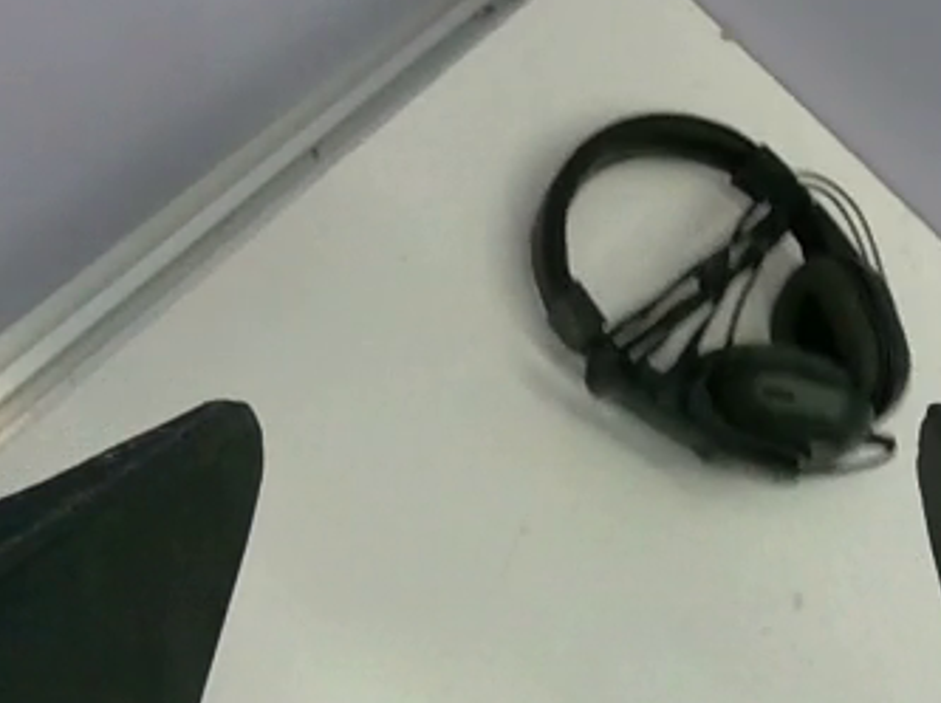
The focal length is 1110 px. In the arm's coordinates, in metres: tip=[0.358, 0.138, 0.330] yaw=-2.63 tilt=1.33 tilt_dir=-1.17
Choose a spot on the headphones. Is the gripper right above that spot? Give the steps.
Headphones: pixel (786, 407)
Spot straight below the gripper: (258, 667)
Gap right in the image ≈ 0.209 m
Gap up in the image ≈ 0.117 m
Image right, in the arm's axes = (cos(yaw), sin(yaw)) = (cos(-2.63), sin(-2.63)) = (-0.872, -0.490)
Image up, in the arm's axes = (-sin(yaw), cos(yaw)) = (0.490, -0.872)
Move = gap right × image right + gap up × image up = 0.209 × (-0.872, -0.490) + 0.117 × (0.490, -0.872) = (-0.125, -0.204) m
Target = tip + move = (0.358, 0.138) + (-0.125, -0.204) = (0.233, -0.066) m
Length of the move = √((-0.125)² + (-0.204)²) = 0.239 m
Lined up (within 0.02 m)? 0.239 ≥ 0.02, so no
